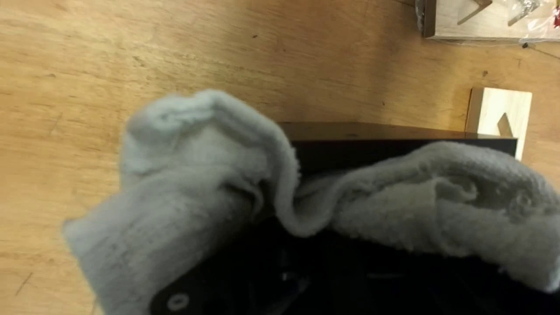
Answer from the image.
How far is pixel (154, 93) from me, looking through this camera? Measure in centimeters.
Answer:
21.7
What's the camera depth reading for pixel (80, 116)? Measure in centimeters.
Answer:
20.8
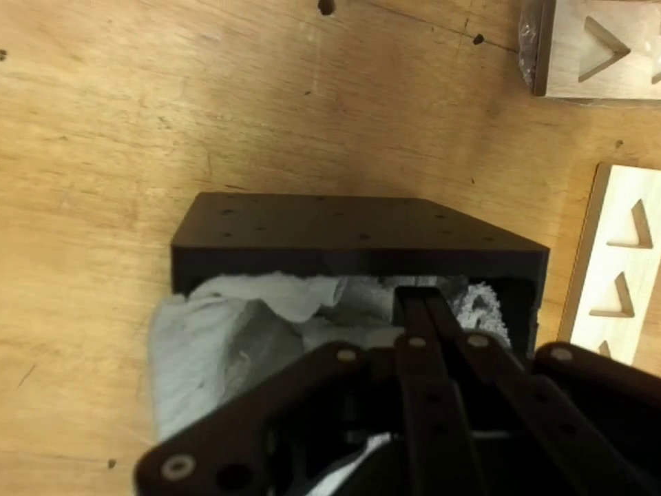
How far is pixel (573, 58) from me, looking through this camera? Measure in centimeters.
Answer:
29.1
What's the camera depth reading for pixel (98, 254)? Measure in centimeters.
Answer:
28.4
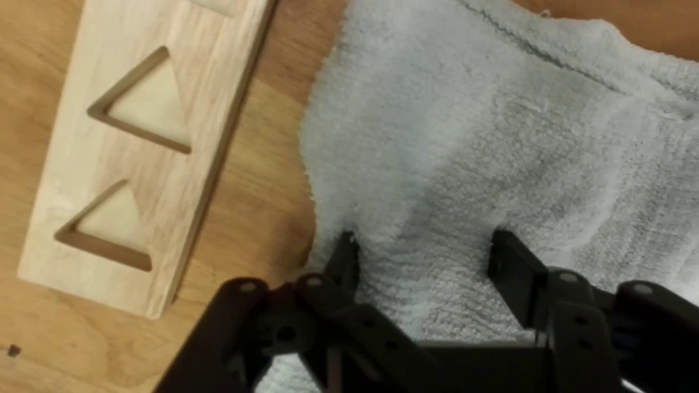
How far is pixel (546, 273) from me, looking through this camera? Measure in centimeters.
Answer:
13.2
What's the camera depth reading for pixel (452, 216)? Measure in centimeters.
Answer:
16.3
